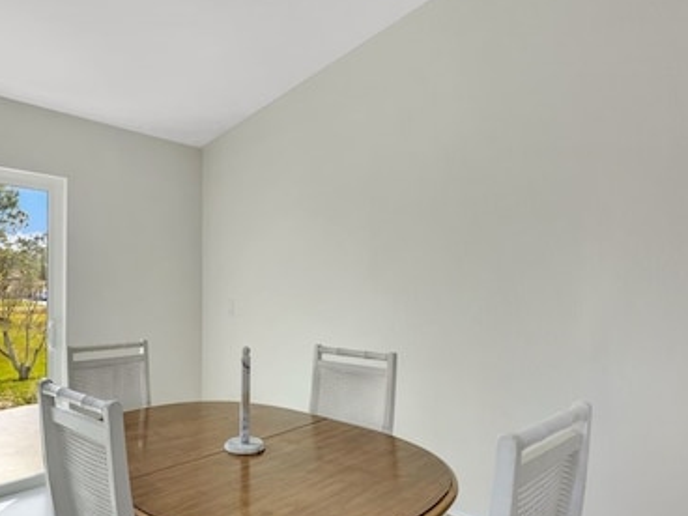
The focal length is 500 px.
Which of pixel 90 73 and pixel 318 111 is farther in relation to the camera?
pixel 318 111

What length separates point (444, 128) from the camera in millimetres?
2687

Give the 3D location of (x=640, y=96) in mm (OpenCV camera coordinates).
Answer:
(1157, -638, 2226)

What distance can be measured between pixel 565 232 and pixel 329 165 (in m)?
1.36

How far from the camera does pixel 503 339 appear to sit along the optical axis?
2476mm

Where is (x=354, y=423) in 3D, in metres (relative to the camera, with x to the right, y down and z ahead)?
(0.03, 0.75, 2.24)

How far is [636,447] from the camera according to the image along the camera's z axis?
2182 millimetres

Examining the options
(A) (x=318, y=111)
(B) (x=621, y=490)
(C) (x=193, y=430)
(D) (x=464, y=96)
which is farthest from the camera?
(A) (x=318, y=111)

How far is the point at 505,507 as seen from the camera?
1.00 m

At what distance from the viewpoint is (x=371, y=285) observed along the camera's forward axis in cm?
289

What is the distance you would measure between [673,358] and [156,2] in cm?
261

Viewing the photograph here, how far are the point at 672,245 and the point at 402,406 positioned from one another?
141cm

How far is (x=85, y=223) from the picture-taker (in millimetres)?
2988

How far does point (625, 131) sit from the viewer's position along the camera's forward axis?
7.38 ft

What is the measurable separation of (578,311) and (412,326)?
78 centimetres

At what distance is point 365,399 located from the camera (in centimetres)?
224

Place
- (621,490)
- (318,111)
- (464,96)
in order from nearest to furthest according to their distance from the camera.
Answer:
(621,490) < (464,96) < (318,111)

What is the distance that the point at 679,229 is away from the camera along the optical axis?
214 centimetres

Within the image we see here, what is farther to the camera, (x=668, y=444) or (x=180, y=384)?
(x=180, y=384)

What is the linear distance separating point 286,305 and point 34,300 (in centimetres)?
157

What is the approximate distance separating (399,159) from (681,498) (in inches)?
75.6

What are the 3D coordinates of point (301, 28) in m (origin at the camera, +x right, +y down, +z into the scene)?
(-0.24, -1.20, 2.67)

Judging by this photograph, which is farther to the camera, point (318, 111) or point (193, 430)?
point (318, 111)
